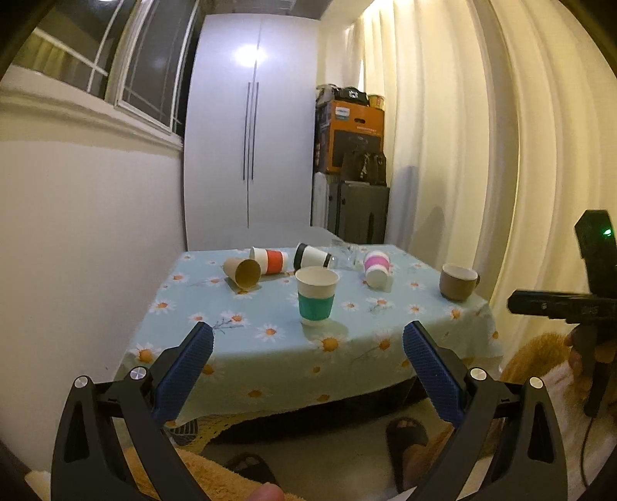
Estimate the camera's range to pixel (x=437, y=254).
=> 123.9 cm from the camera.
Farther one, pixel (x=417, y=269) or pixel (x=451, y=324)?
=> Looks like pixel (x=417, y=269).
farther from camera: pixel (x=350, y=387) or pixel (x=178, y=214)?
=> Pixel (x=178, y=214) sits farther back.
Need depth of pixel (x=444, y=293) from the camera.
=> Looks like 51.7 cm.
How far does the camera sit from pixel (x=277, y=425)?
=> 56.1 cm, roughly.
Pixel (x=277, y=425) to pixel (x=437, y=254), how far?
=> They're about 118.4 cm apart.
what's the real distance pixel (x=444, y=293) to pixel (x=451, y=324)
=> 9.8 cm or so.
